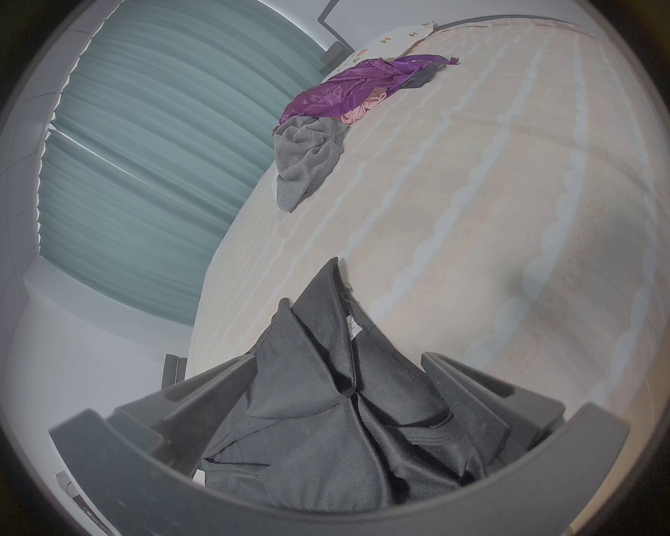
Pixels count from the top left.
Compare point column 231, row 128 with point column 325, row 278: which one is closer to the camera?
A) point column 325, row 278
B) point column 231, row 128
=> A) point column 325, row 278
Please verify whether the lens is less than 6.5 centimetres from point column 363, row 402.
A) Yes
B) No
=> B) No
If you stretched a string from point column 445, row 417 straight to point column 293, row 238, how long would it be?
A) 30.5 centimetres
B) 78.3 centimetres
C) 48.8 centimetres
D) 19.0 centimetres
=> A) 30.5 centimetres
How far from the camera would you say point column 293, row 238 is?
A) 49.1 centimetres
B) 19.5 centimetres
C) 30.9 centimetres
=> C) 30.9 centimetres
Depth-wise, point column 263, row 165 or point column 234, row 255: which comes first?
A) point column 234, row 255
B) point column 263, row 165
=> A) point column 234, row 255
Give the depth of point column 445, row 417 relative to the camera.
A) 4.3 centimetres
B) 13.9 centimetres
C) 25.1 centimetres
D) 7.7 centimetres
=> D) 7.7 centimetres
Using depth, how far is point column 325, row 278 from point column 363, row 402?
A) 21.8 centimetres
B) 12.1 centimetres
=> B) 12.1 centimetres
